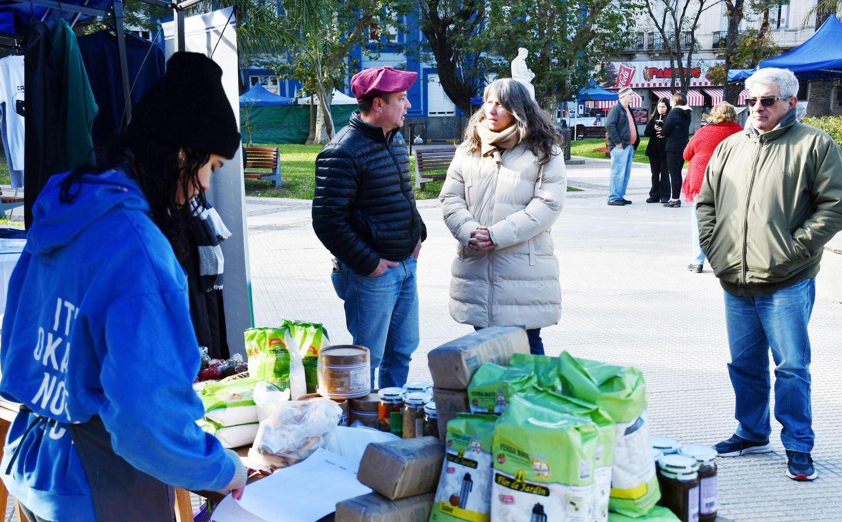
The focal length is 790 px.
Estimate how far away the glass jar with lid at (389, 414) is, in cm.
256.6
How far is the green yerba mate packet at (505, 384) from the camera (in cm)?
200.0
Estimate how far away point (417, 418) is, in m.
2.410
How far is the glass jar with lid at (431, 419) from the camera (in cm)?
229.1
